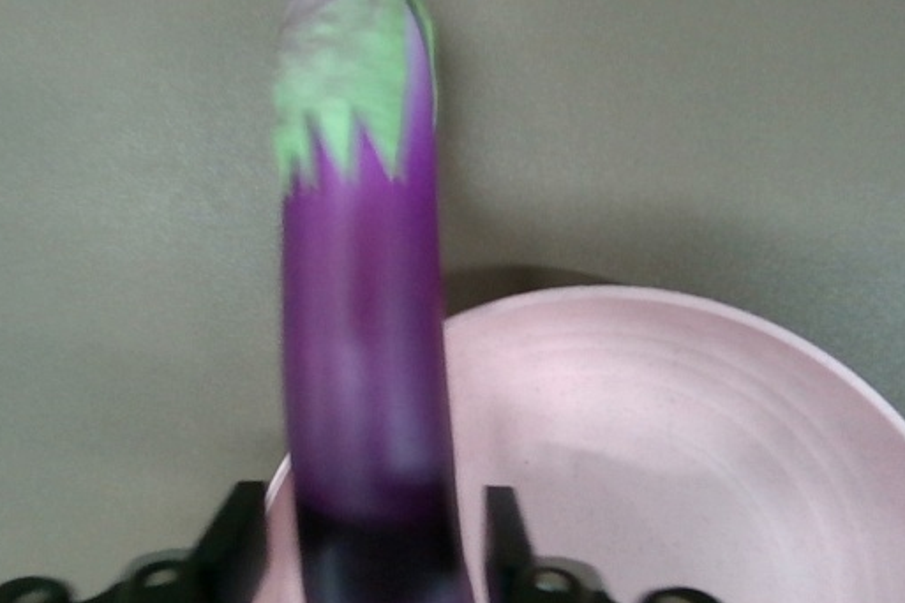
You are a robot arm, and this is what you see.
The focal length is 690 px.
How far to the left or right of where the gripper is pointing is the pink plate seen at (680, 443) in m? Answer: 0.084 m to the right.
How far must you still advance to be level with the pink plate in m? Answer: 0.029 m.
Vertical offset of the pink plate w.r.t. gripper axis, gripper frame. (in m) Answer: 0.016 m up.
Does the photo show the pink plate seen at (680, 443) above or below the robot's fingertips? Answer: Above.
